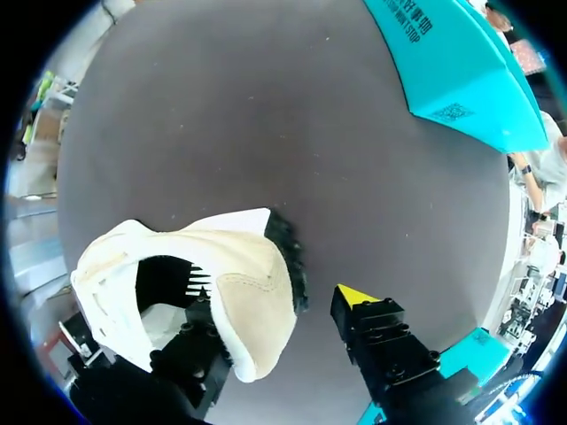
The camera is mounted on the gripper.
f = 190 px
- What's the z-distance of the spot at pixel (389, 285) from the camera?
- 180 mm
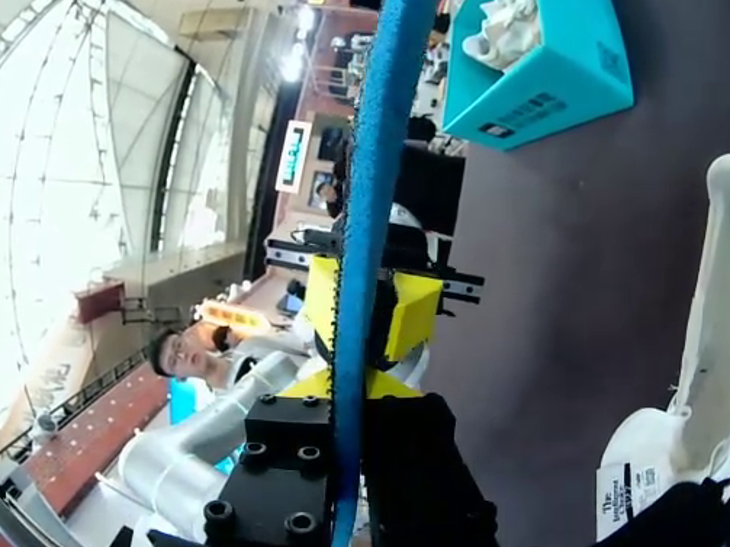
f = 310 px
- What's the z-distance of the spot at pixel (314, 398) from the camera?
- 80 mm
